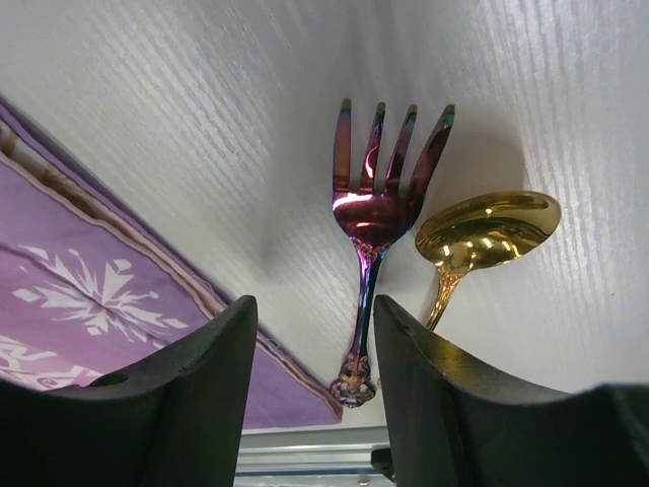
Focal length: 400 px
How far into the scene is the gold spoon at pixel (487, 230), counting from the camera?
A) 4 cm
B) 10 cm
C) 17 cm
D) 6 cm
B
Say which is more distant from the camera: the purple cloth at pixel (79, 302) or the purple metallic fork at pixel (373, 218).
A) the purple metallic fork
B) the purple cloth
B
